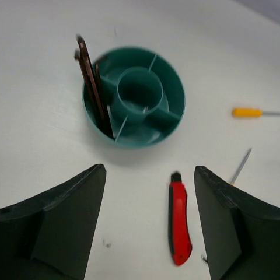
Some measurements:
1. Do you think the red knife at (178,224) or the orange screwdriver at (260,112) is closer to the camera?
the red knife
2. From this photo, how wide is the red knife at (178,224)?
3.2 cm
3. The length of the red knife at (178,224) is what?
15.7 cm
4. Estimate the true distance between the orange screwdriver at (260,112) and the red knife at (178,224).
28.5 cm
